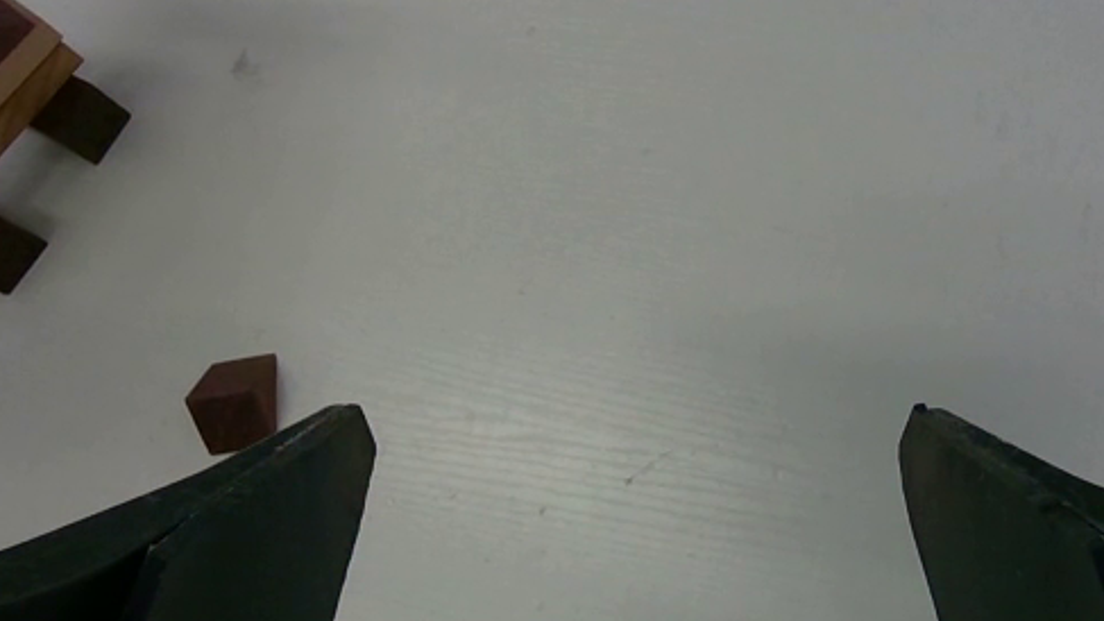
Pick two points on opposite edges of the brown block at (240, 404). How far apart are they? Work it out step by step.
Actual size: about 3.4 cm
Edge pixels: (190, 414), (277, 397)
Size in the image = sqrt((277 - 190)^2 + (414 - 397)^2) = 89 px
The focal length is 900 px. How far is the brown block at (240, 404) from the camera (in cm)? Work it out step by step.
Distance = focal length * actual size / size in the image = 900 * 3.4 / 89 = 34.4 cm
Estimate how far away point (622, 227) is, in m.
0.38
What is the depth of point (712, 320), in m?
0.36
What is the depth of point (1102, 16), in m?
0.38
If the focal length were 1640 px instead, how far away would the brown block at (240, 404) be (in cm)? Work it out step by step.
Distance = focal length * actual size / size in the image = 1640 * 3.4 / 89 = 62.7 cm
